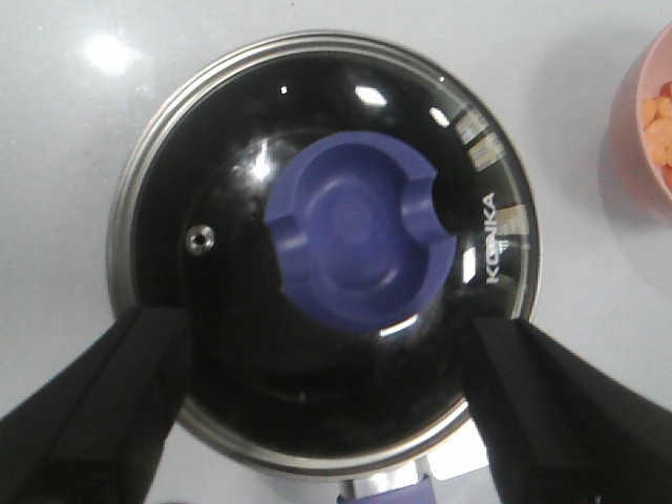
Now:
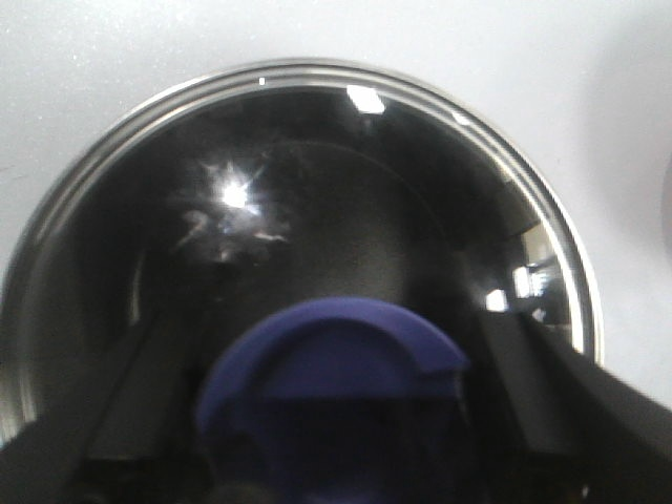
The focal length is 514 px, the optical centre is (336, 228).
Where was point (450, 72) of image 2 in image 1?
hidden
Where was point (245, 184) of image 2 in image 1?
[269, 162]
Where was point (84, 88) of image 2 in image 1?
[147, 100]
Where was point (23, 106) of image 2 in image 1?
[101, 113]
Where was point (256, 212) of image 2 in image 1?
hidden
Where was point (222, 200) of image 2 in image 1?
[251, 173]
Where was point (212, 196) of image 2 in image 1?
[244, 171]
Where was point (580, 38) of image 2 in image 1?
[514, 62]
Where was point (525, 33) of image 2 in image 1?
[473, 59]
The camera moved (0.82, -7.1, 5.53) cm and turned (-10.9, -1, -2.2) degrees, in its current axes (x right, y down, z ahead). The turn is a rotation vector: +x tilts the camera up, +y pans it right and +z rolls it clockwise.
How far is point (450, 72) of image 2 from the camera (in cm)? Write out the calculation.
Same point in image 1: hidden, so can't triangulate
Depth ~ 24.0 cm
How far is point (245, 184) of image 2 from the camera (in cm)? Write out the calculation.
Same point in image 1: (269, 162)
Lens distortion: small
With the camera's turn undone = (269, 162) rotated by (10.9, 1, 2.2) degrees = (280, 57)
Parallax in y = 57 - 184 = -127 px
Pixels from centre = 57 - 228 = -171 px
Depth = (focal length * move down - pixels from centre * move ahead) / parallax = (514 * (-7.1) - (-171) * 5.53) / (-127) = (-3649.4 - (-945.63)) / (-127) = -2703.77 / (-127) = 21.3 cm
